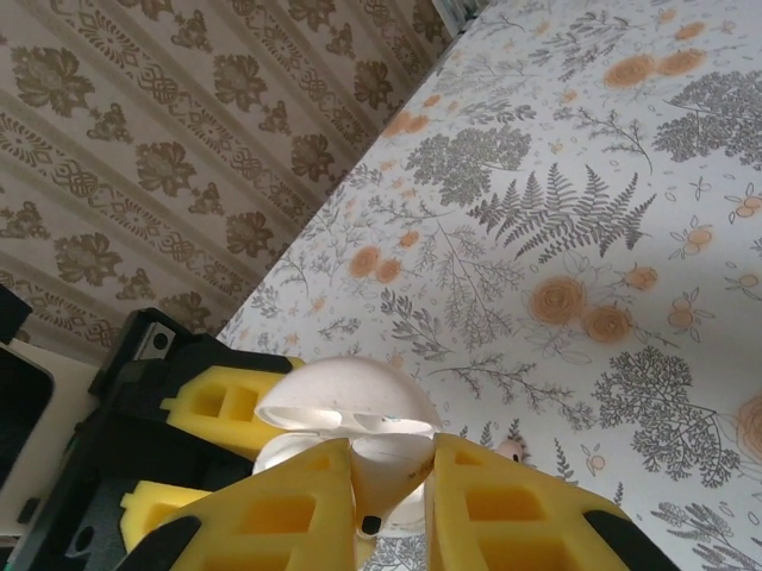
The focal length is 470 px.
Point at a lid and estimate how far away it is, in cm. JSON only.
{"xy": [337, 395], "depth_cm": 10.7}
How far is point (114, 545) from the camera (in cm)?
11.8
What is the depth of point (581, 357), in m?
0.308
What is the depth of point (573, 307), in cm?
33.0
